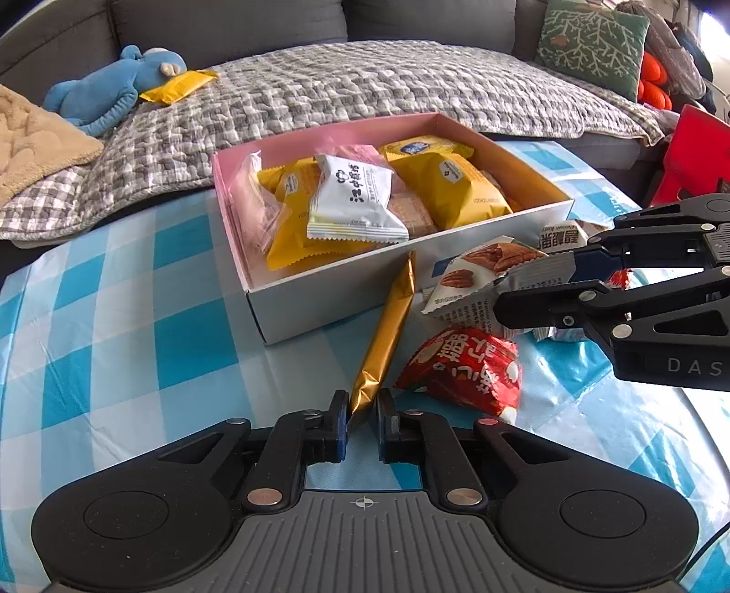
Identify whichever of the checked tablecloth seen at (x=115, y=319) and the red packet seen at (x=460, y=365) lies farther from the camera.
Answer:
the checked tablecloth
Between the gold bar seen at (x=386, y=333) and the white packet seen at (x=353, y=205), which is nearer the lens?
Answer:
the gold bar
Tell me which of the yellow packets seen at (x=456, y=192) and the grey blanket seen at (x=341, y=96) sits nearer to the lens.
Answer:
the yellow packets
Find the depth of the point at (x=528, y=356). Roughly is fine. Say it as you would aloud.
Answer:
seven inches
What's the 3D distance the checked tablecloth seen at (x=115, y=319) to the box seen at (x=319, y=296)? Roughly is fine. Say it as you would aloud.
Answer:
six inches
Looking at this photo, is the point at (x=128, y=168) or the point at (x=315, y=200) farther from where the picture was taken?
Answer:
the point at (x=128, y=168)
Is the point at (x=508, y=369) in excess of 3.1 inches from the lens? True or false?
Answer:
true
